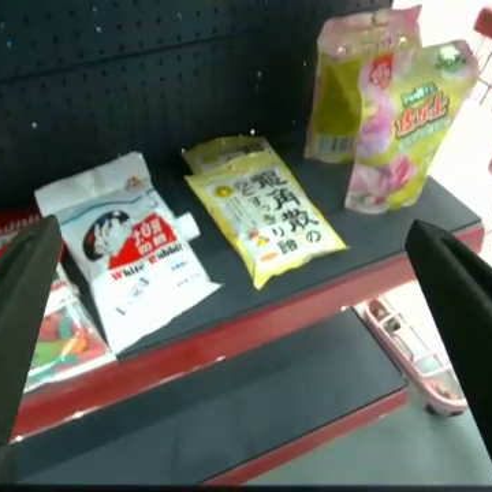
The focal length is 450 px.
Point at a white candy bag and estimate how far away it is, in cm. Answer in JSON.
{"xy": [135, 258], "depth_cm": 49.7}
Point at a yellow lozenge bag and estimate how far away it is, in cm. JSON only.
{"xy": [275, 227], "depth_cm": 54.7}
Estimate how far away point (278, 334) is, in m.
0.53
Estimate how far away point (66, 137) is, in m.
0.58
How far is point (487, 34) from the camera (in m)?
0.55
